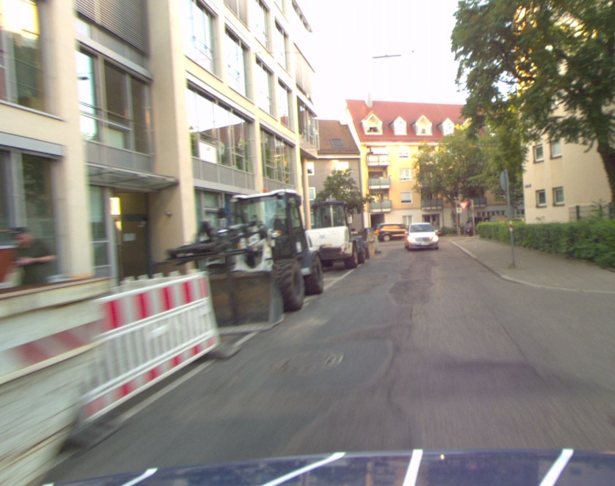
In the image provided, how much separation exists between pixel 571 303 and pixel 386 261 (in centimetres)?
1232

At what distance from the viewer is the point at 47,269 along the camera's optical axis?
8.42m

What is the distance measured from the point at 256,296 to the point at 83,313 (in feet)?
14.7

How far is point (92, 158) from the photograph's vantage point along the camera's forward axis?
42.2 feet

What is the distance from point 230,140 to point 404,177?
3942cm

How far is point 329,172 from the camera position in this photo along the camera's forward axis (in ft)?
174

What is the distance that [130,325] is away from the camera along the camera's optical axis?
4.82 metres

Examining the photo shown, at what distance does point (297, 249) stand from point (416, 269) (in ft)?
23.8

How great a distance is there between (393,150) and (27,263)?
49526mm

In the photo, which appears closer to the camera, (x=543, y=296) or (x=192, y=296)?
(x=192, y=296)

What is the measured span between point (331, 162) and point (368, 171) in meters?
4.61

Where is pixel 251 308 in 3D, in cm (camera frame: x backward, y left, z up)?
(-810, 82, -109)

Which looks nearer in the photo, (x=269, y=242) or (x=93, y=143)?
(x=269, y=242)

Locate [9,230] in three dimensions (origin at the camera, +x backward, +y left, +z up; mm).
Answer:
(-9349, 4945, 256)

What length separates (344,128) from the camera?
190 feet

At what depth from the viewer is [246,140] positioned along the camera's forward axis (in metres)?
20.9

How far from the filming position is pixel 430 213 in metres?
56.2

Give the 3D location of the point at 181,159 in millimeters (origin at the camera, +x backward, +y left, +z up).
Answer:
(-14404, 3445, 2489)

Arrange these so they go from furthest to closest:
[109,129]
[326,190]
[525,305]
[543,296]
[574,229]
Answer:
[326,190]
[109,129]
[574,229]
[543,296]
[525,305]

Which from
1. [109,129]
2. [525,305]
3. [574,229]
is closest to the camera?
[525,305]

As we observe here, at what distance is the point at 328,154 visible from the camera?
53.0m

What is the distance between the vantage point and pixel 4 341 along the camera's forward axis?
2967 mm
